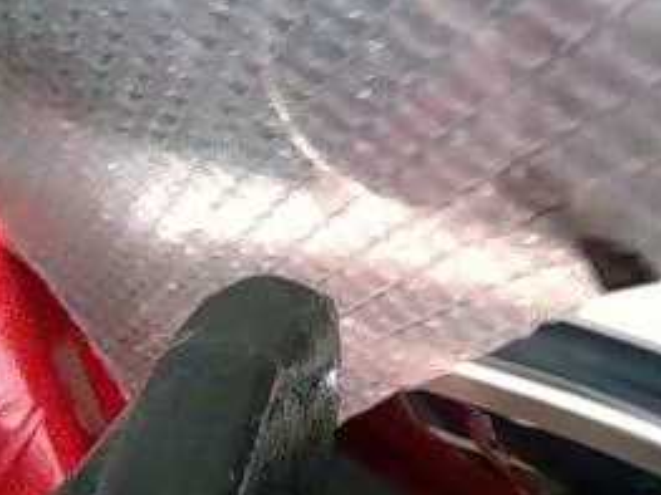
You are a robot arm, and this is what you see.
Q1. checking depth order, the point at (157,84) or the point at (433,187) nearer the camera?
A1. The point at (433,187)

Q2. Guess how far the point at (388,237) is from the lens.
A2. About 7.1 inches

Q3. Is the point at (400,154) in excess of 4 inches from the lens?
A3. Yes

Q4. How far does the camera sit from the point at (312,458)?
A4. About 3.3 inches

Q5. What's the extra depth of the point at (451,244) beyond the point at (270,433)?
A5. About 3.8 inches

